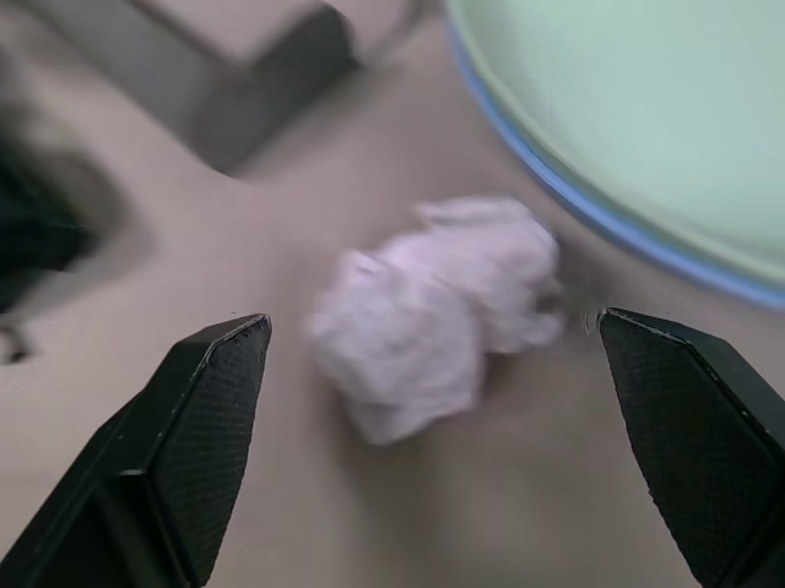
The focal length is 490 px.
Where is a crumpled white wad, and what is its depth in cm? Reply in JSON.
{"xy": [423, 311], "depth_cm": 9.6}
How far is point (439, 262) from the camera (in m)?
0.101
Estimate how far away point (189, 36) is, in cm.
14.0
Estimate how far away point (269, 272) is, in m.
0.127
